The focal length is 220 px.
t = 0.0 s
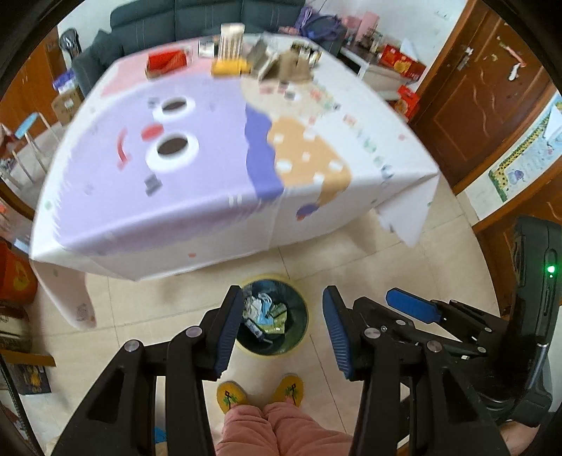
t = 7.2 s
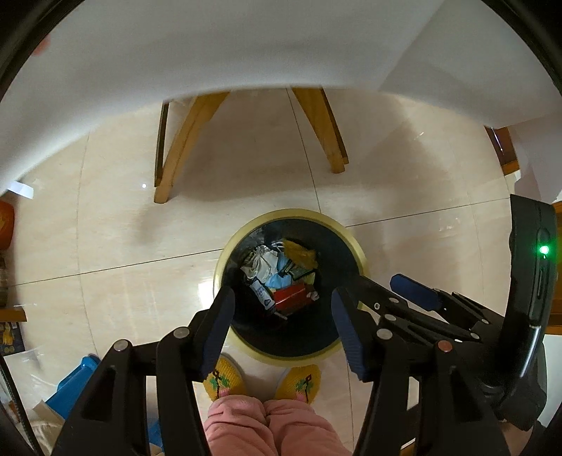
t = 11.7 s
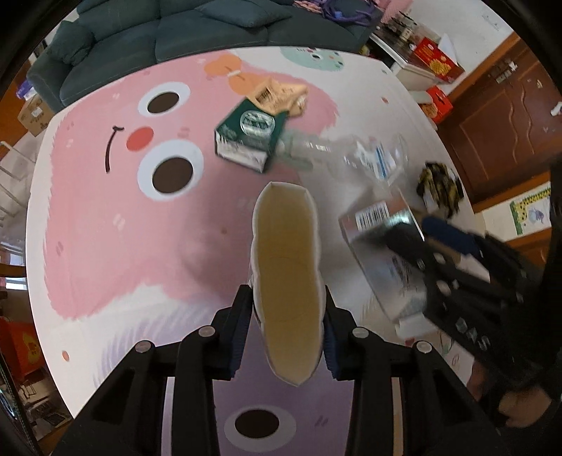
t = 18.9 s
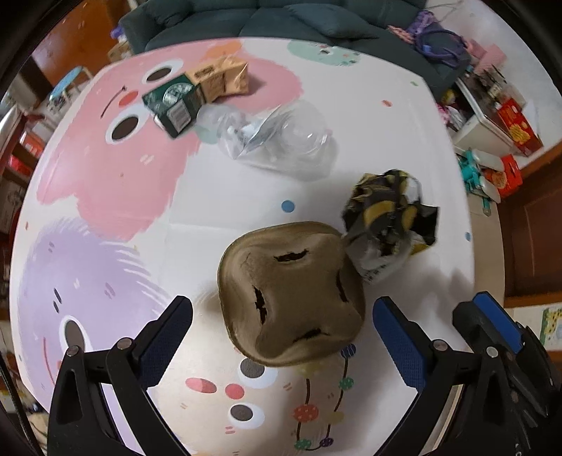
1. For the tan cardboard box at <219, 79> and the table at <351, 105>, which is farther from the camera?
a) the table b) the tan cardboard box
a)
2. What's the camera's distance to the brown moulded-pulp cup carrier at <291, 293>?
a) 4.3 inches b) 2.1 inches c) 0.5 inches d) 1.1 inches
a)
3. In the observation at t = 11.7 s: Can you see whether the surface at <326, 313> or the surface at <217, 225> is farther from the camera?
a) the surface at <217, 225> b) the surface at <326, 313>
a)
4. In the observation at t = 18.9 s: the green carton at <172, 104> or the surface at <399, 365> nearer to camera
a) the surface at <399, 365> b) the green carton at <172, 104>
a)
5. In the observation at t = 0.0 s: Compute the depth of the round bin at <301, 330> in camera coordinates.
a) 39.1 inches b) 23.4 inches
b)
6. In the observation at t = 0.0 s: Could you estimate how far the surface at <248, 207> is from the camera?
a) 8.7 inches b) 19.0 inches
a)
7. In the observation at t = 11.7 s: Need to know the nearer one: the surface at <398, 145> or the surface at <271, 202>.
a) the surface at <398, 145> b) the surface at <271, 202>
b)
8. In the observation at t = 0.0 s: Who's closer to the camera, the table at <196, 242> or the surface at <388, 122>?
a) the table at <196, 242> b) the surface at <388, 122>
a)
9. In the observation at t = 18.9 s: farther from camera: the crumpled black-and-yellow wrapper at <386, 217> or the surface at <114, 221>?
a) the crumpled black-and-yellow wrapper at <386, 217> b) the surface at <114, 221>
b)
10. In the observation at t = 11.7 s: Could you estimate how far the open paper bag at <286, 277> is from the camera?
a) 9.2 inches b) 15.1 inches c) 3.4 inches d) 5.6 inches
c)
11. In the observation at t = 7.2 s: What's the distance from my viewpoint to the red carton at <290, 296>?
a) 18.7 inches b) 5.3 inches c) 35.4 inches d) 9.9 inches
a)
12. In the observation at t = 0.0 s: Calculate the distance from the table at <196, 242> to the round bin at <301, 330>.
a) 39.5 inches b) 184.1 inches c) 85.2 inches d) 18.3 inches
d)
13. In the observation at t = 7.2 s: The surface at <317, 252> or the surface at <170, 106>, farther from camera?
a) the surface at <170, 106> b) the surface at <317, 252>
a)
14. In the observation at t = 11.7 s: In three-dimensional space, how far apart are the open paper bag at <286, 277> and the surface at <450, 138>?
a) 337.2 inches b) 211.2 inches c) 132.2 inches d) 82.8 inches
d)
